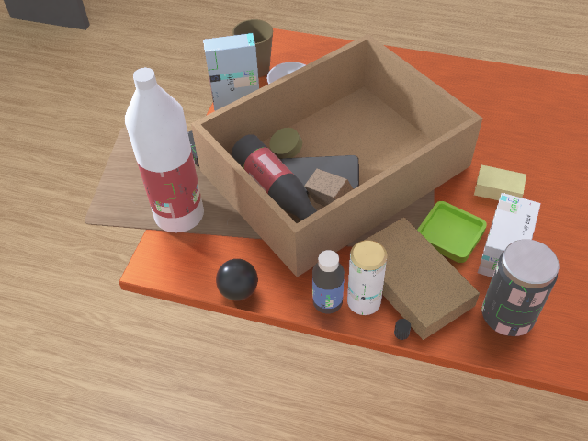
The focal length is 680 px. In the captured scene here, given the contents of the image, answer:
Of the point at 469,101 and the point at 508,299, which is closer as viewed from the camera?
the point at 508,299

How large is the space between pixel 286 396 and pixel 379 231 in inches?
38.71

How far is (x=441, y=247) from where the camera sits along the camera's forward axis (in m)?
1.123

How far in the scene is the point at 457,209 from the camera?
1171 mm

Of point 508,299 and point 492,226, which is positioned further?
point 492,226

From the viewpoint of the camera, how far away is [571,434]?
6.120 ft

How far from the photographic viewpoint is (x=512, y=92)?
138.1 cm

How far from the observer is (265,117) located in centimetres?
126.6

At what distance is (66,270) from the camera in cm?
225.0

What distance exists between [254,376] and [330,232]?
1025mm

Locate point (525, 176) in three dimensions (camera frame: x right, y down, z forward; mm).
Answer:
(407, -77, 1200)

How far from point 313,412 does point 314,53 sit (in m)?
1.010

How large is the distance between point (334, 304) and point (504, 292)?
0.254m

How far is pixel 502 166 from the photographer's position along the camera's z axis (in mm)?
1256

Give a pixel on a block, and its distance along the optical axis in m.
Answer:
[499,183], 1.192 m

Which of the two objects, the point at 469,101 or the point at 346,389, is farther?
the point at 346,389

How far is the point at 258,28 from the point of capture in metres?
1.409

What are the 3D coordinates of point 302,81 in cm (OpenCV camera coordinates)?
(1.6, -25.9, 126.5)
